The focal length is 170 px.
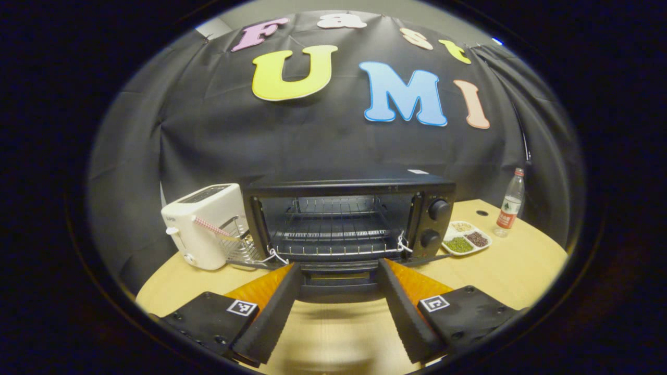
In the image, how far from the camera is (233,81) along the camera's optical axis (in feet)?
1.466

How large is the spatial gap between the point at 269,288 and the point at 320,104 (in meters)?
0.605

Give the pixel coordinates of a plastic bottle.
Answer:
(510, 204)

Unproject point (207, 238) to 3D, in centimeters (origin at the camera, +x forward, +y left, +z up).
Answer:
(26.3, 26.7, -11.3)

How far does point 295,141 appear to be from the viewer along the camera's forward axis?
0.551 m

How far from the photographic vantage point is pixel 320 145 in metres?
0.560

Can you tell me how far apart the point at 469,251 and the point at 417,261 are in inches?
6.52

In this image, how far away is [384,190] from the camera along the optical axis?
22.9cm

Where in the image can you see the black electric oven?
(344,219)

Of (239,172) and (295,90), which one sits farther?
(239,172)

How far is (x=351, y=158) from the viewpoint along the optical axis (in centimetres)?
57.5

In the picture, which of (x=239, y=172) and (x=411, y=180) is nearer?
(x=411, y=180)

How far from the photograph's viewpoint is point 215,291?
0.701 feet

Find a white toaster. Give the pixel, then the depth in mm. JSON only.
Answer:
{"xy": [206, 226], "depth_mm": 256}

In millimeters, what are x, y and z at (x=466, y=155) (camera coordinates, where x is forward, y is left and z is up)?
(566, -599, 183)

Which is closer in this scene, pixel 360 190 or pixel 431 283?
pixel 431 283

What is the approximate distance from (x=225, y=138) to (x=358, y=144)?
511 mm

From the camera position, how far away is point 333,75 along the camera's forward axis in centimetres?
48.9

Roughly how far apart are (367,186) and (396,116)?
1.555 ft

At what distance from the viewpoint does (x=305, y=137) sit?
0.549m

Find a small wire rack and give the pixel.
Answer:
(239,244)

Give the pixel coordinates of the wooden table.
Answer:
(500,271)
